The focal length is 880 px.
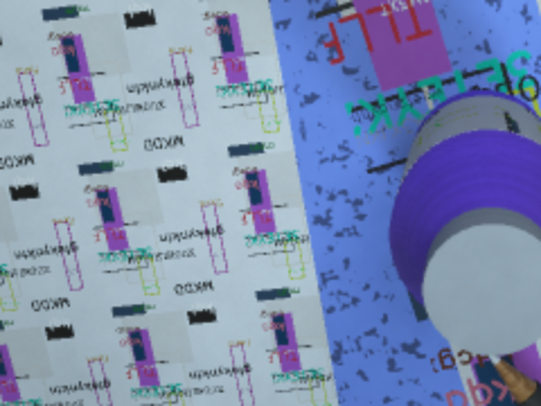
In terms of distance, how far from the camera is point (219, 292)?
335 mm

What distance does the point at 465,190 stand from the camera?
0.659 ft

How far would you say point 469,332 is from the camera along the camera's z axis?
0.611ft

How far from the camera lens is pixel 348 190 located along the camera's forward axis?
0.32 m

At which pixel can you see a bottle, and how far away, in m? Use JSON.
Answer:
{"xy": [488, 224], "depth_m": 0.179}

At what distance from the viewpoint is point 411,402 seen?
0.33 meters

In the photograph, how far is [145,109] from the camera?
32.2 centimetres
